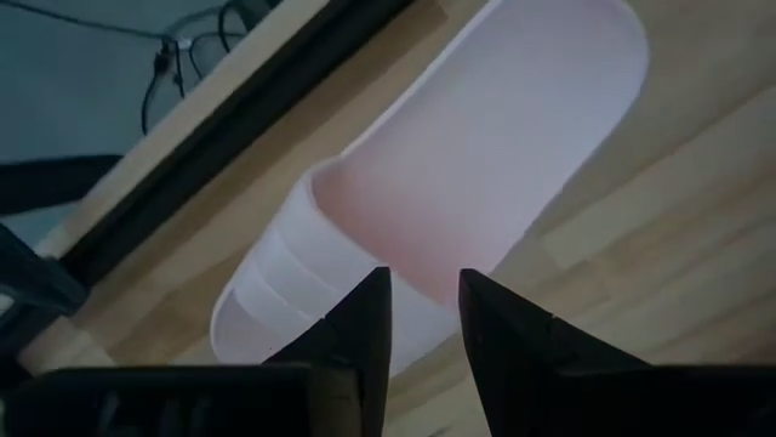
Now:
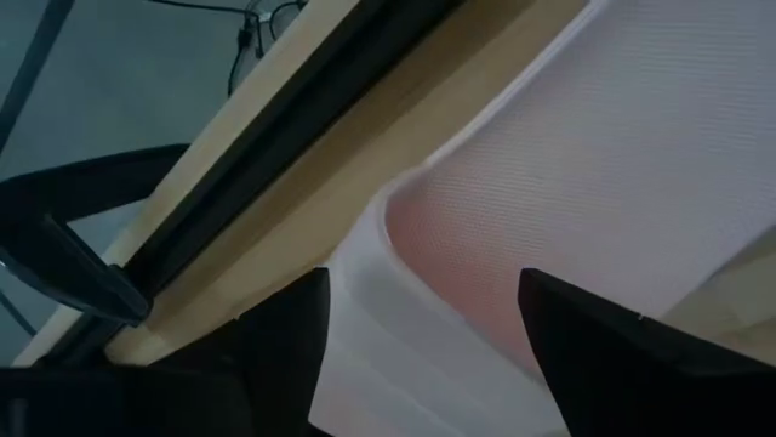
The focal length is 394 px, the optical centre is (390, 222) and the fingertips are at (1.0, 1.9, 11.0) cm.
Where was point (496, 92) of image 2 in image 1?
[392, 101]
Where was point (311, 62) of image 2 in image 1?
[255, 76]
